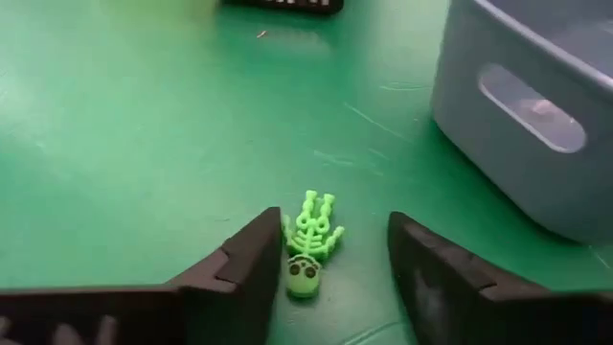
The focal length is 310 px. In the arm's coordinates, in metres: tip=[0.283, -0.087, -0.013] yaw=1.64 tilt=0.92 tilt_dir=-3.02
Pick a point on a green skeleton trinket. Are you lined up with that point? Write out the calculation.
Green skeleton trinket: at (308, 243)
Going straight down, the gripper lands at: (339, 224)
Error right in the picture ≈ -0.011 m
Error up in the picture ≈ -0.010 m
Picture right, in the arm's axes = (cos(yaw), sin(yaw)) = (cos(1.64), sin(1.64)) = (-0.069, 0.998)
Picture up, in the arm's axes = (-sin(yaw), cos(yaw)) = (-0.998, -0.069)
Move = error right × picture right + error up × picture up = -0.011 × (-0.069, 0.998) + (-0.010) × (-0.998, -0.069) = (0.011, -0.010) m
Target = tip + move = (0.283, -0.087) + (0.011, -0.010) = (0.294, -0.097) m
Length of the move = √(0.011² + (-0.010)²) = 0.015 m
Lined up (within 0.02 m)? 0.015 < 0.02, so yes
